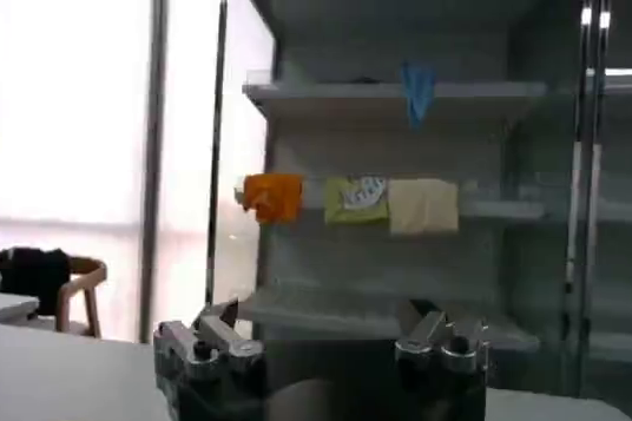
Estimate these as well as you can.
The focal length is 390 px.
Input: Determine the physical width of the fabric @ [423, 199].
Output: Best guess: 18.9 centimetres.
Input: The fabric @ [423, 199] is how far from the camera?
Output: It's 111.2 centimetres away.
